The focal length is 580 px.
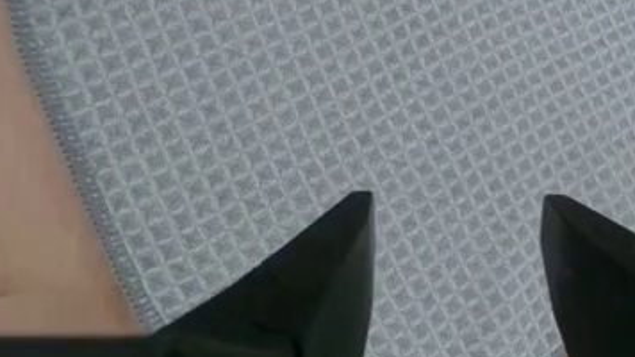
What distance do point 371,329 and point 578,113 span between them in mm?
115

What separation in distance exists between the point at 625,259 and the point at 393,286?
0.134 meters

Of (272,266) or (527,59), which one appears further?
(527,59)

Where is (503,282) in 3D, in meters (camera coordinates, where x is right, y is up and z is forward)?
(0.069, -0.039, 0.212)

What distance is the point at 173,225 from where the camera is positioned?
19.4 centimetres

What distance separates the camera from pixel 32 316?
0.615ft

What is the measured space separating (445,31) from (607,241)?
14.5 centimetres

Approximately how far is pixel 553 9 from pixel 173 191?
6.22 inches

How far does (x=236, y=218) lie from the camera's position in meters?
0.198

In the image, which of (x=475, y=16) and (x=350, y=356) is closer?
(x=350, y=356)

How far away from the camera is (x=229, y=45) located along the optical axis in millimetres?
199

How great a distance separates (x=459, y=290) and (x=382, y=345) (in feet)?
0.110

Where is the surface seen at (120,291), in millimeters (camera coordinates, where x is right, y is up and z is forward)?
(-59, -34, 191)

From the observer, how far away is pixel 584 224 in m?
0.088

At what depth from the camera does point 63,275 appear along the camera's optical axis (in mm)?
189

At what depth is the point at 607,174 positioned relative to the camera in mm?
220

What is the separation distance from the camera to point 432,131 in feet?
0.686

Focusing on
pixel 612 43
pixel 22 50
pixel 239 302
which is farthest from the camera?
pixel 612 43

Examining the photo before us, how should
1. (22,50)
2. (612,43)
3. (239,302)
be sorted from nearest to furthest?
(239,302)
(22,50)
(612,43)

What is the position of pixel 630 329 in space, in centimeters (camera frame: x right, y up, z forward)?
(4.1, -2.0, 7.2)

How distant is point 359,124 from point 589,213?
4.68 inches

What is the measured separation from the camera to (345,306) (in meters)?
0.079
